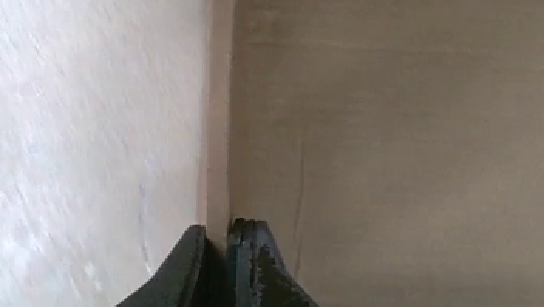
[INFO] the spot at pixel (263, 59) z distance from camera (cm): 19.2
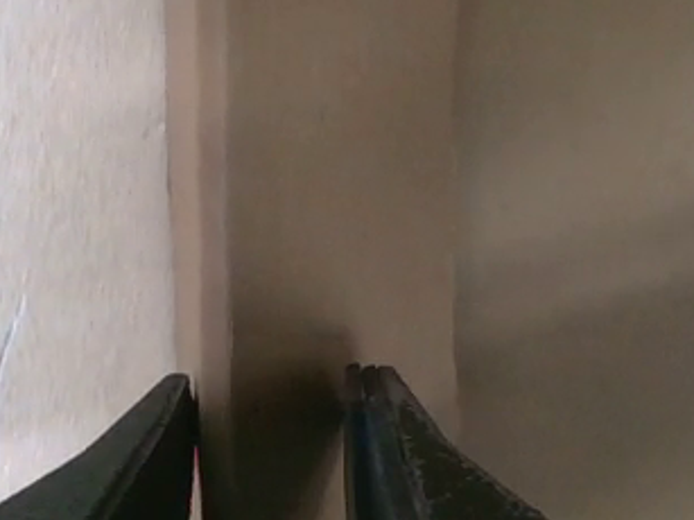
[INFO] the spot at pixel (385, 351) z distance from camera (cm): 17.1
